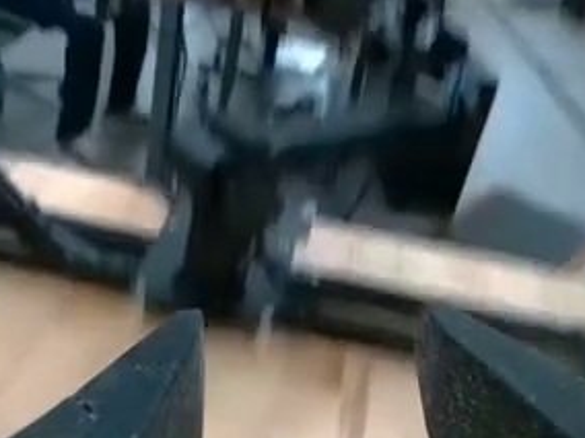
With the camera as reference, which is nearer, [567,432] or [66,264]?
[567,432]

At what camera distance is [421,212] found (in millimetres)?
2371

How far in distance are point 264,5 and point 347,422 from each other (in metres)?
0.292

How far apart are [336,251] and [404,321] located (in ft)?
0.390

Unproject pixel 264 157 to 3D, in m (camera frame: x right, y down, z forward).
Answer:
(-0.022, -0.045, 0.498)

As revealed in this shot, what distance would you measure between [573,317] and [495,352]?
59.7 cm

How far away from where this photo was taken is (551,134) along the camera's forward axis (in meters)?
3.507

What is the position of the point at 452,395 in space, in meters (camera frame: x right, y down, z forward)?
(0.021, 0.024, 0.090)

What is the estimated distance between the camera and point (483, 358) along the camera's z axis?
0.088 metres

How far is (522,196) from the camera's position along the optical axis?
2.795 m

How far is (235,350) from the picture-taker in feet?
1.728

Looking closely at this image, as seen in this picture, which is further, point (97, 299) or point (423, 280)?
point (423, 280)

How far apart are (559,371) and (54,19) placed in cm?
250.6

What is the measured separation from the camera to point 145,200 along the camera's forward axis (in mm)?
703

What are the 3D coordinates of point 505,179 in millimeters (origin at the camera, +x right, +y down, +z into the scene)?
(895, -164, 2911)

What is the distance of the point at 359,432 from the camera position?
0.478 metres

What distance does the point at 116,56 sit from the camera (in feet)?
8.204

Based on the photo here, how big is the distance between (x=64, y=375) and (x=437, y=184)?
1968mm

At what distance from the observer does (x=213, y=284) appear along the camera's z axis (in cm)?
55.3

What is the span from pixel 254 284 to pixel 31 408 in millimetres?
205

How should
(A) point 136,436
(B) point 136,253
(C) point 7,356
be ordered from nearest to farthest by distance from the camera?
(A) point 136,436
(C) point 7,356
(B) point 136,253

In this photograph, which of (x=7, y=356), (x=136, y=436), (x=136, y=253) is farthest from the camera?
(x=136, y=253)
